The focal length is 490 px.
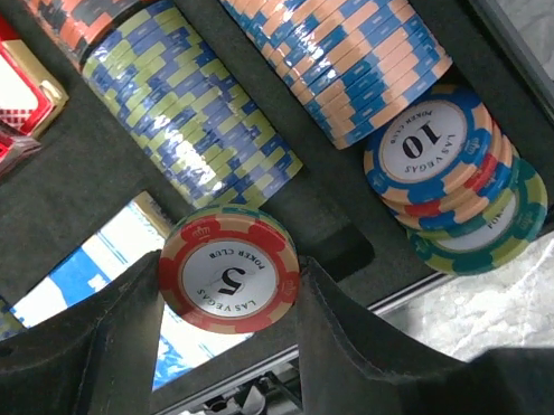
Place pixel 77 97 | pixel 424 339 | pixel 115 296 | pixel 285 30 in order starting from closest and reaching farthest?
pixel 115 296, pixel 285 30, pixel 77 97, pixel 424 339

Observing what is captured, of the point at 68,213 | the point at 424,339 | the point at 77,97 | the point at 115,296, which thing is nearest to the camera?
the point at 115,296

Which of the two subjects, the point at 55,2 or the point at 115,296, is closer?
the point at 115,296

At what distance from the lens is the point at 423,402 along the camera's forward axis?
46mm

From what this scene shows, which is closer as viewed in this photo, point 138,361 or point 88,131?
point 138,361

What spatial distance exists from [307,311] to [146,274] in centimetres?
4.2

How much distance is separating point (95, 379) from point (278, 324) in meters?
0.105

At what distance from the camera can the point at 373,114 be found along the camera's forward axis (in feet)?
0.416

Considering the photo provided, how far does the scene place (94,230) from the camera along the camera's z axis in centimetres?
18.5

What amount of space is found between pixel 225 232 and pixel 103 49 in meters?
0.064

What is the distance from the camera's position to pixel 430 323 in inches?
8.91

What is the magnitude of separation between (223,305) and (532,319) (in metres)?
0.145

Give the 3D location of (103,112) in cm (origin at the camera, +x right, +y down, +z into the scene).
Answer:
(-6.0, -3.3, 16.4)

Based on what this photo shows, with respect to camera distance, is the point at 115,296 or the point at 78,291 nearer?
the point at 115,296

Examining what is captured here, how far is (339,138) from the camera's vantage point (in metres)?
0.137

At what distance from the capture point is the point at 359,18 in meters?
0.121

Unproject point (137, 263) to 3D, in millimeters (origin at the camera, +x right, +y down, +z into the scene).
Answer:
(-39, 15, 131)

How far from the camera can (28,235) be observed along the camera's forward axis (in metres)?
0.195

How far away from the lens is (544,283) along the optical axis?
0.675 ft

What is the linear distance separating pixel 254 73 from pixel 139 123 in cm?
3.8

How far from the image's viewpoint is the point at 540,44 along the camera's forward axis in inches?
6.79

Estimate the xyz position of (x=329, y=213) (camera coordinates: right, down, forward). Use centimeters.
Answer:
(1.8, 0.2, 16.7)

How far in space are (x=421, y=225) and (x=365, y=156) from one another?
29 millimetres
